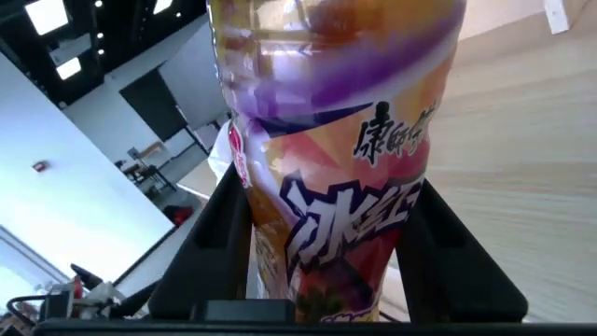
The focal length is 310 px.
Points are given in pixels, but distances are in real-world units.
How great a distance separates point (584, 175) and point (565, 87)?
0.139 m

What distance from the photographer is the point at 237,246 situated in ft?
0.275

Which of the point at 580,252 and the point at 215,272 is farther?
the point at 580,252

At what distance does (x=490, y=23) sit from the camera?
54.5 centimetres

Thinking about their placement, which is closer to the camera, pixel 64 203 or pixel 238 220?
pixel 238 220

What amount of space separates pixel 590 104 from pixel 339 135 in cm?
33.7

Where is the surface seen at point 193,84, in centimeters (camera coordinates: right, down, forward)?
(-39.7, -33.7, 120.2)

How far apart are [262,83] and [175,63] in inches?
50.43

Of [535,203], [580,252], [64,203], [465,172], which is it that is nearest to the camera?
[580,252]

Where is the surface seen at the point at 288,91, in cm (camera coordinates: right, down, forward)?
(-0.1, -1.6, 6.4)

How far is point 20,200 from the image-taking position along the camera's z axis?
2.679 meters

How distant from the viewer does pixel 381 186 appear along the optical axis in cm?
7.7

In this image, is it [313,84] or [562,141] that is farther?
[562,141]

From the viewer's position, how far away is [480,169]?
0.974 ft

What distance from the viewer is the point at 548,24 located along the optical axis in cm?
43.5

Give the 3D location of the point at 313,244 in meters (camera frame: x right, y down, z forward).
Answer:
(0.005, 0.020, 0.085)

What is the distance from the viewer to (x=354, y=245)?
3.40 inches

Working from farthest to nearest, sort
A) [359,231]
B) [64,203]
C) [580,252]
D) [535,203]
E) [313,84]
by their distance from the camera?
1. [64,203]
2. [535,203]
3. [580,252]
4. [359,231]
5. [313,84]

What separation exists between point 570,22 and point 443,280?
1.652 feet

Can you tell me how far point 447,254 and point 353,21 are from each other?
0.199 ft

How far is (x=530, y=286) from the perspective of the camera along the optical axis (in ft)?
0.640

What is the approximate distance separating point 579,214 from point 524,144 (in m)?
0.097

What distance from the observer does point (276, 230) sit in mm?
88
